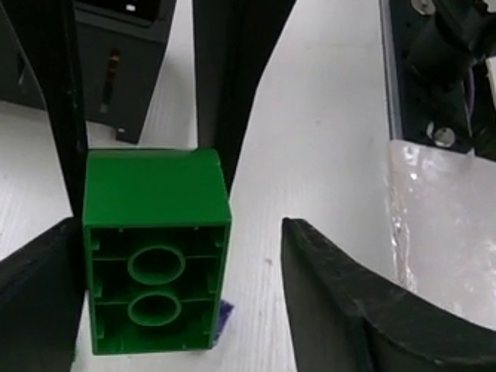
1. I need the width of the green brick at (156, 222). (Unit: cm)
3.1 cm
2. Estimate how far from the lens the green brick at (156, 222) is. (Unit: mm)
121 mm
